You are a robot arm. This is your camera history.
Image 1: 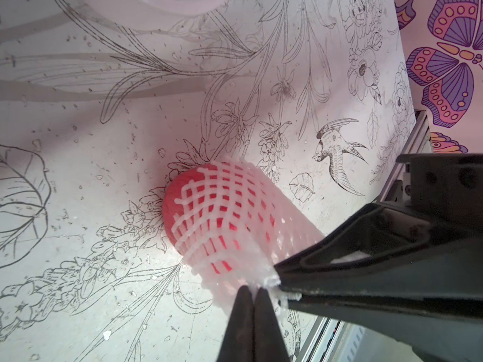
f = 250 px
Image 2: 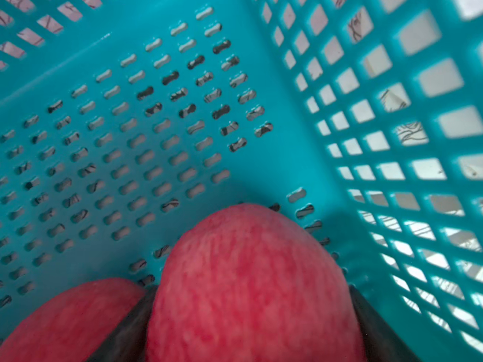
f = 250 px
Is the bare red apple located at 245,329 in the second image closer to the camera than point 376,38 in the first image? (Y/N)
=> Y
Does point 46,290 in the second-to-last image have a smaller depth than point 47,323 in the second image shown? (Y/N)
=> N
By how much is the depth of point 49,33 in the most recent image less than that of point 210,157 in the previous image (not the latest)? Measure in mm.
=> 94mm
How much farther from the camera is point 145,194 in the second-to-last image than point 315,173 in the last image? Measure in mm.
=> 59mm
